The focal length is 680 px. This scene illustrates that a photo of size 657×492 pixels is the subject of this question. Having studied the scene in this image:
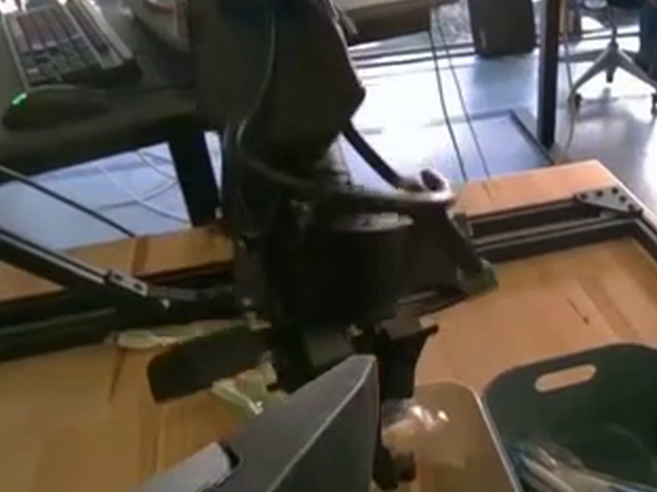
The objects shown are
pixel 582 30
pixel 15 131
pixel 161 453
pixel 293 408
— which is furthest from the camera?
pixel 582 30

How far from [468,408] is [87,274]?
1.237ft

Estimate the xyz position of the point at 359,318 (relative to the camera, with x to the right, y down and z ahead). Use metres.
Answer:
(0.016, 0.034, 0.325)

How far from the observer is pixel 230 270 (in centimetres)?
73.7

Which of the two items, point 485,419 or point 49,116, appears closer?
point 485,419

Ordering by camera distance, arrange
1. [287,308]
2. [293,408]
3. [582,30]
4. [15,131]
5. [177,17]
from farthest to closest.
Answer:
[582,30] > [177,17] > [15,131] > [287,308] > [293,408]

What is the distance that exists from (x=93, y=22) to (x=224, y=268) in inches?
28.41

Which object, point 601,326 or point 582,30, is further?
point 582,30

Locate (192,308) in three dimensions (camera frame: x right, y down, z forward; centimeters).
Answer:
(-12.2, 5.9, 67.9)

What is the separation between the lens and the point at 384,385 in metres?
0.34

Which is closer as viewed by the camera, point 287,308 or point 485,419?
point 287,308

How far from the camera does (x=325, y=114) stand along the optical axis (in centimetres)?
28.6

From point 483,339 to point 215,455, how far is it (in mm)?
558

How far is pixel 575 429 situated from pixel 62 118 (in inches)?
30.91

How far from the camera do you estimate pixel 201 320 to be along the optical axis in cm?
68.3

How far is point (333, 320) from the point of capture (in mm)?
324

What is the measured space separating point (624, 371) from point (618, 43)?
10.055 ft

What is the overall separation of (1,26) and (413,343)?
127.7 centimetres

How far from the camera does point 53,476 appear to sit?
0.56 m

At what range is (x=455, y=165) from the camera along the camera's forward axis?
260.2cm

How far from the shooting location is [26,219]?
8.423 feet

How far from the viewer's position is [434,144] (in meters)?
2.78

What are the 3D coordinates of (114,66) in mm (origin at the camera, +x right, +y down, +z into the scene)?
(-294, -256, 1061)
